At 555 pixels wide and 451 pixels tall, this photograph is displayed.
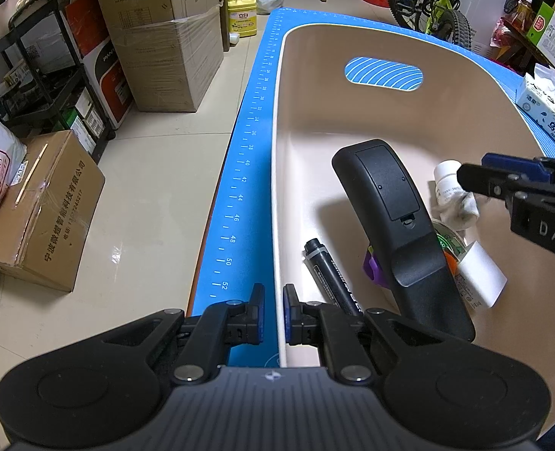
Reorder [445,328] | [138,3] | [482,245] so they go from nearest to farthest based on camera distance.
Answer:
[445,328]
[482,245]
[138,3]

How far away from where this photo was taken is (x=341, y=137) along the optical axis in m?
0.280

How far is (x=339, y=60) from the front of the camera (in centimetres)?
21.8

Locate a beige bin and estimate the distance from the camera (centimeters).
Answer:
(349, 38), 19.9 centimeters

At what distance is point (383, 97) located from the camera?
0.249 meters

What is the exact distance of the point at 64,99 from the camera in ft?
1.889

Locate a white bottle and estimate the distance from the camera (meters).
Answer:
(452, 191), 0.225 meters

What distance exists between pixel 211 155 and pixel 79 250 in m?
0.499

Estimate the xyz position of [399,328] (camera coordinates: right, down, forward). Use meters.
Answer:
(0.038, 0.032, 0.079)

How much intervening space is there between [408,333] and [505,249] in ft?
0.631

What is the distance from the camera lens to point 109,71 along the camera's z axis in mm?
727

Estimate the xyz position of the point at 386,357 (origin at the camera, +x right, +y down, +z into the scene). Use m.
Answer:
(0.030, 0.036, 0.067)

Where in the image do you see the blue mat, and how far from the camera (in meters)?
(250, 145), 0.274 meters

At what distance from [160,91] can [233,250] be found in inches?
34.20

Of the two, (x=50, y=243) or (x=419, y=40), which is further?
(x=50, y=243)

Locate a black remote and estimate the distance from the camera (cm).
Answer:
[399,225], 17.1 cm

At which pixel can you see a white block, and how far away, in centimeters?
(483, 278), 17.3 centimeters

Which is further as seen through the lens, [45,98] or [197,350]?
[45,98]

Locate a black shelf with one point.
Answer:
(33,72)

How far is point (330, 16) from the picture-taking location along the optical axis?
17.00 inches

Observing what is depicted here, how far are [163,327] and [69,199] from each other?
0.753 m

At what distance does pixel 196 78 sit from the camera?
85.9 cm

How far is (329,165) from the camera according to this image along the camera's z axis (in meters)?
0.267
